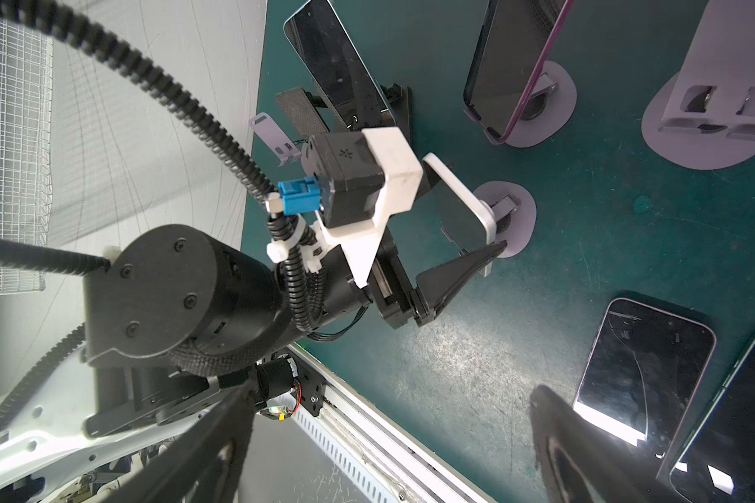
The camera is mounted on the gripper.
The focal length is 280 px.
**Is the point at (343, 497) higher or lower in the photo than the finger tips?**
The point at (343, 497) is lower in the photo.

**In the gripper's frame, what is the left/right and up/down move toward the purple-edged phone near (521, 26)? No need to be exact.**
Move 10 cm to the right and 13 cm up.

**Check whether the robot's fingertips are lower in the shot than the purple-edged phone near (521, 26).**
Yes.

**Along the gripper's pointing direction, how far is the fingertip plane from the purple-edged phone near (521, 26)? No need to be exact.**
Around 21 cm forward.

